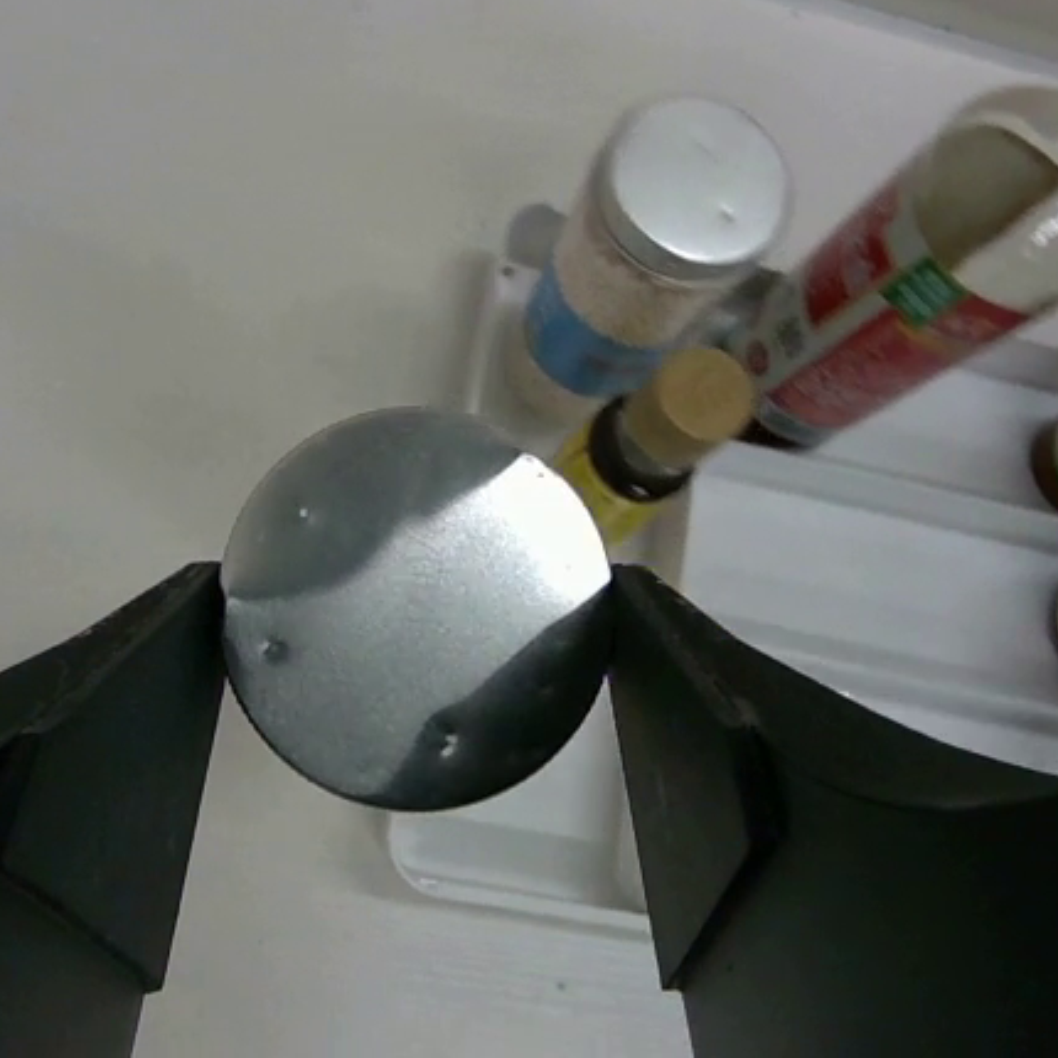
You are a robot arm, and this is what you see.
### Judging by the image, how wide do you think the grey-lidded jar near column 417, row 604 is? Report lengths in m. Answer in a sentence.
Width-wise, the grey-lidded jar near column 417, row 604 comes in at 0.053 metres.

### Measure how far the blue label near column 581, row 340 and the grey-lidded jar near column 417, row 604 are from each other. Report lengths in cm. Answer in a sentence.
The distance of the blue label near column 581, row 340 from the grey-lidded jar near column 417, row 604 is about 22.4 centimetres.

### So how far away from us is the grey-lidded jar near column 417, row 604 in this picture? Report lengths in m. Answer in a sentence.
Measured from the camera, the grey-lidded jar near column 417, row 604 is 0.129 metres away.

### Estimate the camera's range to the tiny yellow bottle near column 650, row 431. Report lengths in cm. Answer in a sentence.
The estimated depth of the tiny yellow bottle near column 650, row 431 from the camera is 26.5 centimetres.

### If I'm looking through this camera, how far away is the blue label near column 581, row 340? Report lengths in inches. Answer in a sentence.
Looking through the camera, the blue label near column 581, row 340 is about 13.3 inches away.

